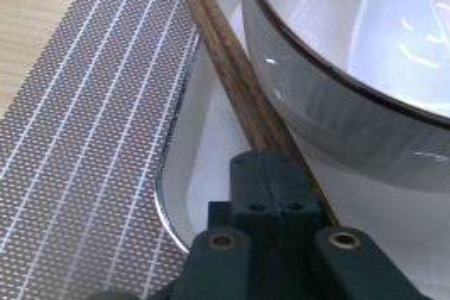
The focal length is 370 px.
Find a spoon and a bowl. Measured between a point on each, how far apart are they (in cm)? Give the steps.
Spoon: pixel (403, 33), depth ≈ 12.6 cm
Bowl: pixel (378, 117), depth ≈ 7.5 cm
Difference across the image ≈ 4.6 cm
Depth difference = 12.6 − 7.5 = 5.1 cm
Straight-line distance = √(difference across the image² + depth difference²) = √(4.6² + 5.1²) = 6.9 cm
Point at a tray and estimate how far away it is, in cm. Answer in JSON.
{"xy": [208, 166], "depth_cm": 13.5}
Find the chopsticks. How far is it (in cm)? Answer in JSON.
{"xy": [224, 50], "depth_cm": 14.3}
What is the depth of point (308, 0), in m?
0.132
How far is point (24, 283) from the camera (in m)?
0.116
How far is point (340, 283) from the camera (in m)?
0.060
